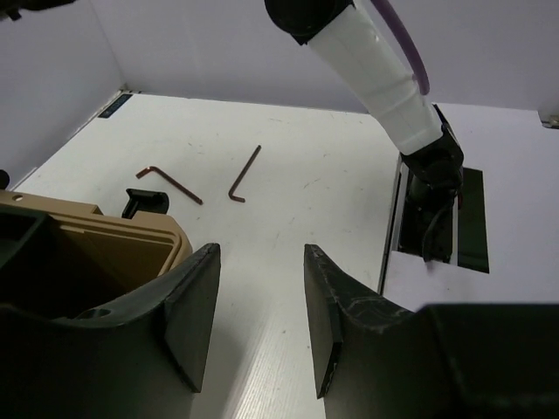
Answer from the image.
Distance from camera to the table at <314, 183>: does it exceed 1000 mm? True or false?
false
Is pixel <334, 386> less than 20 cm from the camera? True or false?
true
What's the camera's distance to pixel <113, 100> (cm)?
88.2 cm
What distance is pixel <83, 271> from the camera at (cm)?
41.4 cm
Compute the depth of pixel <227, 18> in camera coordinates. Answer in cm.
72.1 cm
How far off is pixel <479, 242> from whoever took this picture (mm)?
483 mm
